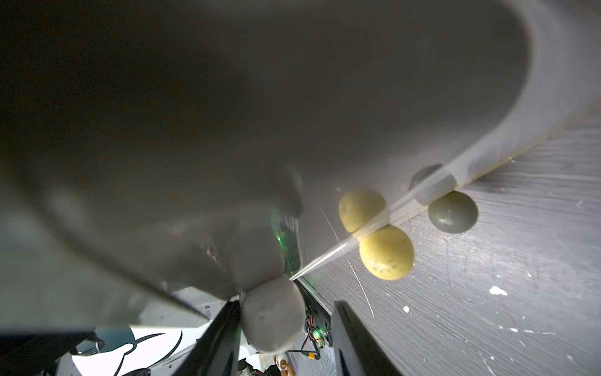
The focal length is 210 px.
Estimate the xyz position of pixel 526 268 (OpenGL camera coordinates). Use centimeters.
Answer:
(16.7, -5.2, -14.9)

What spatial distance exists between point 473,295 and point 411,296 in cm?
7.0

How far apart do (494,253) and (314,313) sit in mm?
390

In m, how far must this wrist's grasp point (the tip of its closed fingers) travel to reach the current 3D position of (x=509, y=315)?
0.189

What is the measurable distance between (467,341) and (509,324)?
0.049 m

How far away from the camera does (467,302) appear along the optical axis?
0.190 m

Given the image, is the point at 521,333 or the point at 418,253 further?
the point at 418,253

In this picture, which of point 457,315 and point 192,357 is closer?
point 192,357

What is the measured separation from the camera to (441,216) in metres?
0.141

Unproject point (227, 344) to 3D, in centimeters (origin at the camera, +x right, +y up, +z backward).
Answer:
(-2.3, -5.1, -7.5)

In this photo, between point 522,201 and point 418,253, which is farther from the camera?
point 418,253

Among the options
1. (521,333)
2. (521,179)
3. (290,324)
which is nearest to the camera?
(290,324)

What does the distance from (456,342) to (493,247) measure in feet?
0.360

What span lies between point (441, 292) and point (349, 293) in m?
0.174

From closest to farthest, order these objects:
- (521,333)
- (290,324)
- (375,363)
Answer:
(375,363)
(290,324)
(521,333)

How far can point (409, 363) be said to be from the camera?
0.896 ft

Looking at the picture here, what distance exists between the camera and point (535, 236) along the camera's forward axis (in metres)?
0.141

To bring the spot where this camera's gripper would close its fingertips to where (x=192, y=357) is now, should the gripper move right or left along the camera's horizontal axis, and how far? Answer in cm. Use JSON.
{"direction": "left", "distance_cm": 3.1}

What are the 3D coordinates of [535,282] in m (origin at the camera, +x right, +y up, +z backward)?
(0.171, -0.060, -0.147)

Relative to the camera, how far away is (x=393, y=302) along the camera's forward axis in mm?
274

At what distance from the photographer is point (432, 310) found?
0.738 feet

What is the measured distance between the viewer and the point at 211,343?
2.81 inches

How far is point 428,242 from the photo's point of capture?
211 millimetres

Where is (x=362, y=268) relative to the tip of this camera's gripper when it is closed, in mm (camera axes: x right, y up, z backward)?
(106, -60, -220)

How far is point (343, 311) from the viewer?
0.275 ft

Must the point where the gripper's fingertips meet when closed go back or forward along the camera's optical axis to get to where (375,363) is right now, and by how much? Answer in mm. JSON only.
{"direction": "back", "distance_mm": 32}

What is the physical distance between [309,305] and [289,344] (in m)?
0.447
